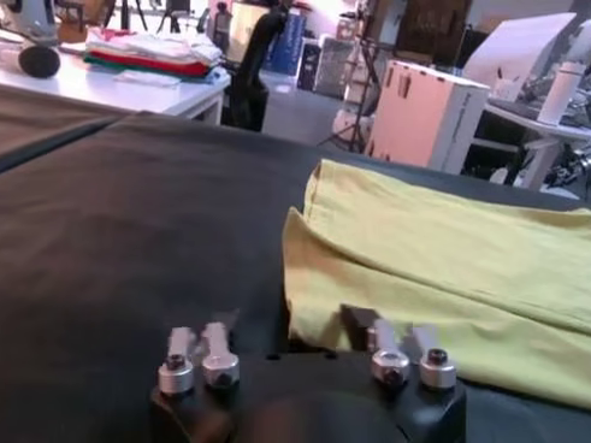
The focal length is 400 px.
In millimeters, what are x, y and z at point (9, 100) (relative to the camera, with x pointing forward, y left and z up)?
(542, 410, 173)

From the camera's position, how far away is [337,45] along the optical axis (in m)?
6.111

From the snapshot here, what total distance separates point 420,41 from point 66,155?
208.7 centimetres

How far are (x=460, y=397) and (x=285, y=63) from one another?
7886 millimetres

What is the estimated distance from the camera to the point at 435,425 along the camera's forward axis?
0.457 feet

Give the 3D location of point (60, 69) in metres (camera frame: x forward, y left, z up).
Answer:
(0.783, 0.481, 0.311)

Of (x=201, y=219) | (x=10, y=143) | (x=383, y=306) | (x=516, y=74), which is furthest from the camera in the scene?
(x=516, y=74)

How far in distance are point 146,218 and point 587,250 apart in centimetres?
46.1

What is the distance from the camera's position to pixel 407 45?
2.126m

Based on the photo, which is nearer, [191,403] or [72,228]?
[191,403]

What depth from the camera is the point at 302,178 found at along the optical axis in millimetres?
474

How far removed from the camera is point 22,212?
0.297 m

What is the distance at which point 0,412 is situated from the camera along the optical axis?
162 millimetres

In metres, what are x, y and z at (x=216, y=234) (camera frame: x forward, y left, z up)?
(0.326, 0.066, -0.011)

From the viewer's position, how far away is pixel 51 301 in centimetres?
22.2

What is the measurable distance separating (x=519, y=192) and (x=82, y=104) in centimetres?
67.7

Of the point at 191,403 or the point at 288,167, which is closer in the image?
the point at 191,403

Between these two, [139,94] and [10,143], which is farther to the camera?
[139,94]

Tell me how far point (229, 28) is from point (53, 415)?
27.972 feet

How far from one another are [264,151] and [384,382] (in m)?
0.418

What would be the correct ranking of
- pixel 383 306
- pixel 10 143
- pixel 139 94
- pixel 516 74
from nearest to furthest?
pixel 383 306, pixel 10 143, pixel 139 94, pixel 516 74

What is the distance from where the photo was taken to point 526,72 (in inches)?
83.49

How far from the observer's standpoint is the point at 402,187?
0.494m
